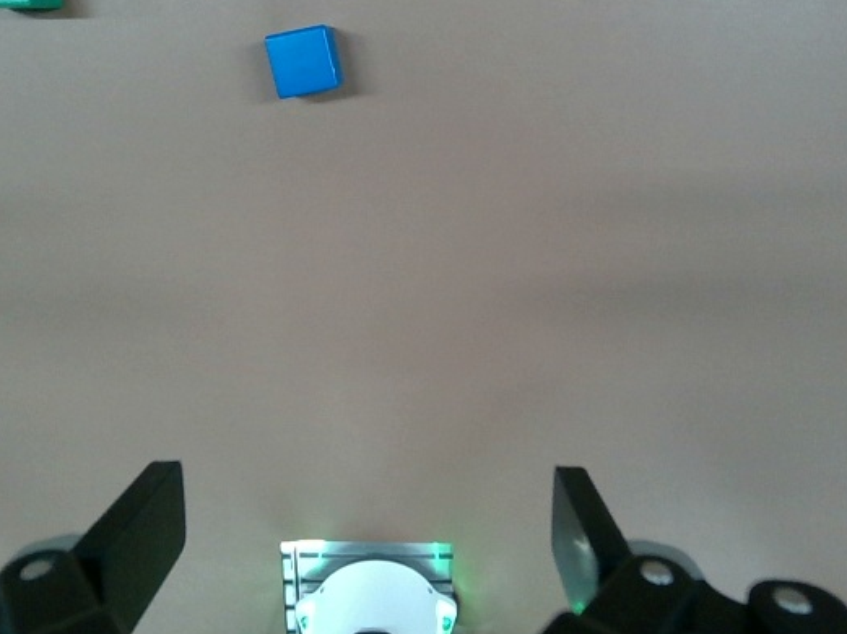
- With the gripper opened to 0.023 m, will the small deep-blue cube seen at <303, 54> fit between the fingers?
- nope
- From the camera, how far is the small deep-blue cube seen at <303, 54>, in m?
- around 0.498 m
